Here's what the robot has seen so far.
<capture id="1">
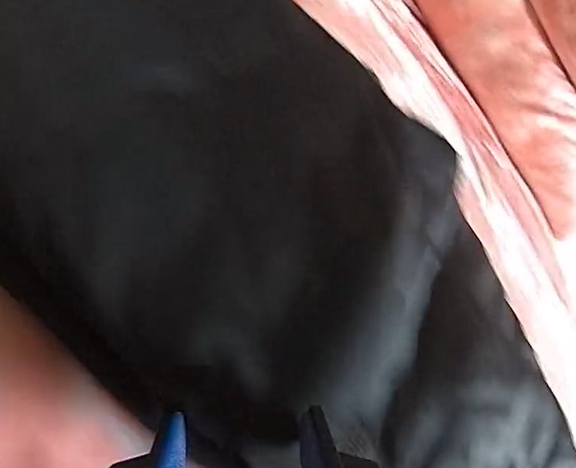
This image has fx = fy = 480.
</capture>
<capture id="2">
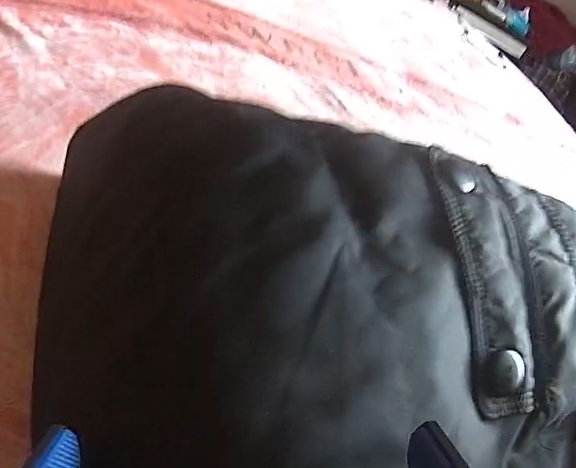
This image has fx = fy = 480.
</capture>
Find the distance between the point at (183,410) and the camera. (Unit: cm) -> 12.3 cm.
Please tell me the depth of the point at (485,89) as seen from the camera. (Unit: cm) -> 75.9 cm.
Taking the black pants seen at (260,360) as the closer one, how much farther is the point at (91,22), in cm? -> 25.5 cm.
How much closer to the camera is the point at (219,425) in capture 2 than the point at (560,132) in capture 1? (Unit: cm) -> 52.5 cm.
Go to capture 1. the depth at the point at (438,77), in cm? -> 57.5 cm.
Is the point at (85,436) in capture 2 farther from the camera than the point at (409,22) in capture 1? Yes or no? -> No.
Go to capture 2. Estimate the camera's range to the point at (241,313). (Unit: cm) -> 13.6 cm.
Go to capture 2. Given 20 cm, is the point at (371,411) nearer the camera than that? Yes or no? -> Yes.
